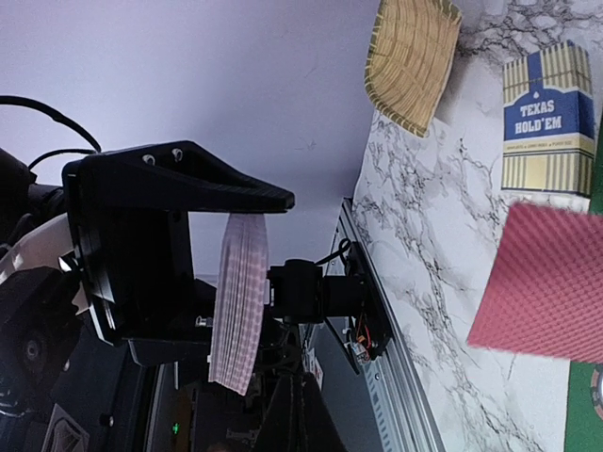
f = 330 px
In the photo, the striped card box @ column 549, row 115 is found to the right of the gripper.
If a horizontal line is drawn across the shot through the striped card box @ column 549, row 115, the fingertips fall below it.
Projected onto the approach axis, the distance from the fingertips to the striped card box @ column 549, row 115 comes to 9.2 cm.
